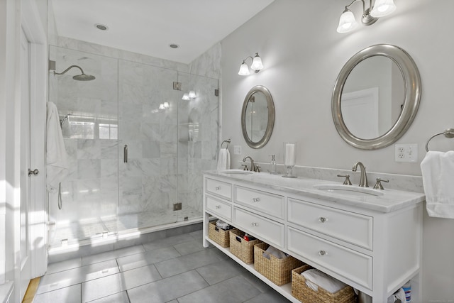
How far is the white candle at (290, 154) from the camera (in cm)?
209.0
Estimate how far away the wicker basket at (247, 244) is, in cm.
203.5
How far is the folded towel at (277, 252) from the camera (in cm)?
181.1
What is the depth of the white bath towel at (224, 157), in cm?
296.9
